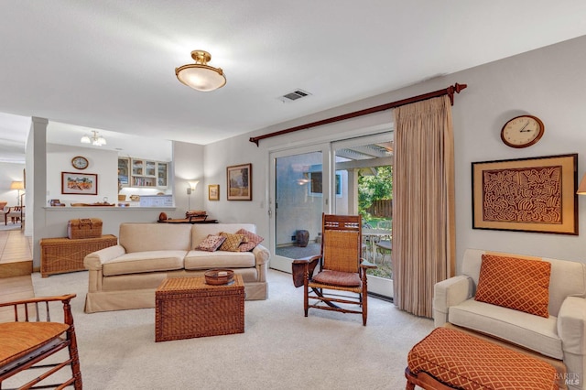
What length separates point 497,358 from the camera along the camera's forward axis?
55.2 inches

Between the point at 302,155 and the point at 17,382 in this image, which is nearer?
the point at 17,382

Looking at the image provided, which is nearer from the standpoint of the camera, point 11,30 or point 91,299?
point 11,30

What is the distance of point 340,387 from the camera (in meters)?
1.78

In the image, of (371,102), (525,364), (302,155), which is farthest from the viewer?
(302,155)

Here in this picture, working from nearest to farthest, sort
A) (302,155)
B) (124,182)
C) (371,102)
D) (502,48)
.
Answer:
(502,48) < (371,102) < (302,155) < (124,182)

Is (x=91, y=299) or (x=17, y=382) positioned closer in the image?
(x=17, y=382)

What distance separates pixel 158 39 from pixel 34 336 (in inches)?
86.1

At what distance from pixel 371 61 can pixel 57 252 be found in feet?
17.0

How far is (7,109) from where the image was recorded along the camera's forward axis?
3953 mm

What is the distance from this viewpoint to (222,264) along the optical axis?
333cm

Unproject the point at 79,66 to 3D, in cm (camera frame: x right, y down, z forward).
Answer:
(-209, -125, 270)

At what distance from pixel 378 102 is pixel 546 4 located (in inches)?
66.4

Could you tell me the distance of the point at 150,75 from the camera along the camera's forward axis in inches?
115

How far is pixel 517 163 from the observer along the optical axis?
2.44 meters

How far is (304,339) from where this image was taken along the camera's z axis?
2.41m

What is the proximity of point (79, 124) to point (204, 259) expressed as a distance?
3633 millimetres

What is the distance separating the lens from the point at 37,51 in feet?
7.96

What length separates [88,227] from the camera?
4.63 meters

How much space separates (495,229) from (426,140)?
42.2 inches

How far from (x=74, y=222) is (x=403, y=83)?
17.3ft

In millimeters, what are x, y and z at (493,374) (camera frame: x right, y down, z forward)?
(930, 833, 1279)

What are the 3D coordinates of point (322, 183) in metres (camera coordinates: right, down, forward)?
(0.44, -0.17, 4.12)
